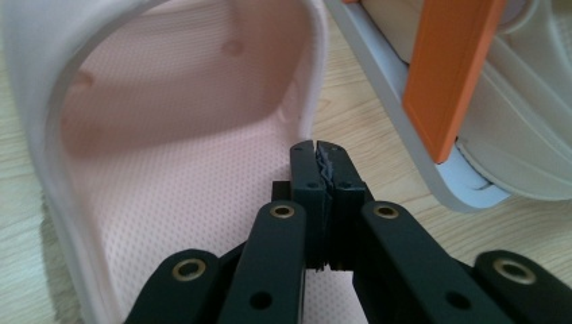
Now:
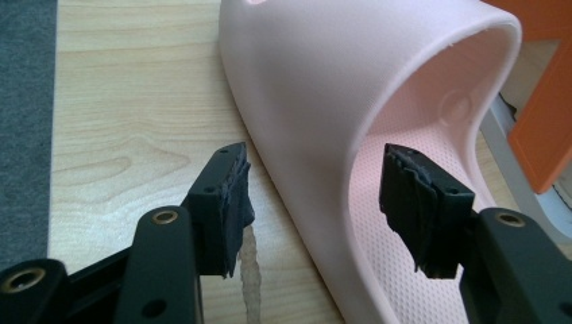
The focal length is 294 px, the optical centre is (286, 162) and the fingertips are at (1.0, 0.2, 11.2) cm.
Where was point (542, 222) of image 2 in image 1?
[445, 195]
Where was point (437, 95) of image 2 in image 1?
[268, 76]
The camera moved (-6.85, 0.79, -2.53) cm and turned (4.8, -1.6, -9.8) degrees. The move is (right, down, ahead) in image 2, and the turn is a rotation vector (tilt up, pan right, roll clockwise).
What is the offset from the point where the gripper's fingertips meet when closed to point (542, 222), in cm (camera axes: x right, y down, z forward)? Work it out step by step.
Same point in image 1: (445, 195)
Lens distortion: small
With the camera's turn undone = (445, 195) rotated by (-4.8, 1.6, 9.8) degrees = (448, 249)
Parallax in x = 448 - 542 = -94 px
Pixels from centre = 448 - 286 = 162 px
Depth = (focal length * move right - pixels from centre * move ahead) / parallax = (294 * (-6.85) - 162 * (-2.53)) / (-94) = (-2013.9 - (-409.86)) / (-94) = -1604.04 / (-94) = 17.1 cm
Right of the camera ~ 15.1 cm
Down from the camera ~ 3.5 cm
Offset = (right, down, depth) - fingertips = (15.1, 3.5, 17.1) - (1.0, 0.2, 11.2) = (14.1, 3.3, 5.9) cm
Is that point where the fingertips would close? no
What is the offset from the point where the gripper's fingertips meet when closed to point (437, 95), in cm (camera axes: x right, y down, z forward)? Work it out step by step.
Same point in image 1: (268, 76)
Lens distortion: small
With the camera's turn undone = (268, 76) rotated by (-4.8, 1.6, 9.8) degrees = (289, 101)
Parallax in x = 289 - 437 = -148 px
Pixels from centre = 289 - 286 = 3 px
Depth = (focal length * move right - pixels from centre * move ahead) / parallax = (294 * (-6.85) - 3 * (-2.53)) / (-148) = (-2013.9 - (-7.59)) / (-148) = -2006.31 / (-148) = 13.6 cm
Right of the camera = (x - centre x) * depth / focal length = (437 - 286) * 13.6 / 294 = 7.0 cm
Down from the camera = (y - centre y) * depth / focal length = (95 - 162) * 13.6 / 294 = -3.1 cm
Offset = (right, down, depth) - fingertips = (7.0, -3.1, 13.6) - (1.0, 0.2, 11.2) = (6.0, -3.3, 2.4) cm
Is that point where the fingertips would close? no
